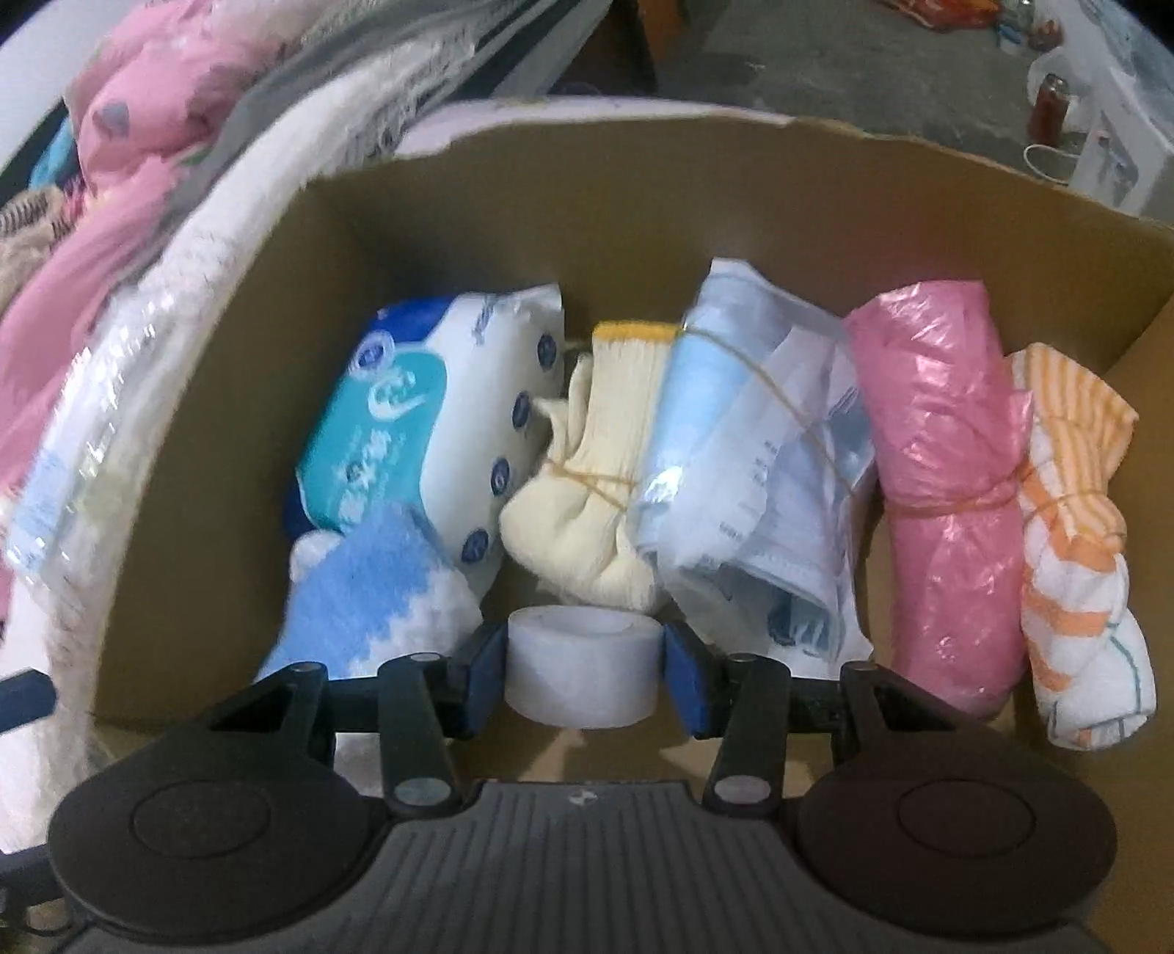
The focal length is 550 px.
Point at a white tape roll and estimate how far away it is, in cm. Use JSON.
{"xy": [580, 667], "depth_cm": 11.4}
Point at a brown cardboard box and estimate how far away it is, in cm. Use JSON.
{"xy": [621, 213], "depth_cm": 15.3}
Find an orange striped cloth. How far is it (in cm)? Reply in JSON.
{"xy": [1057, 525], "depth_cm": 10.5}
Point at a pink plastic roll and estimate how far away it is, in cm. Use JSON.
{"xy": [952, 425], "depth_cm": 11.4}
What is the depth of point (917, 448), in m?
0.121
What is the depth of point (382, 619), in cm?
13.3
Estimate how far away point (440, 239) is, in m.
0.182
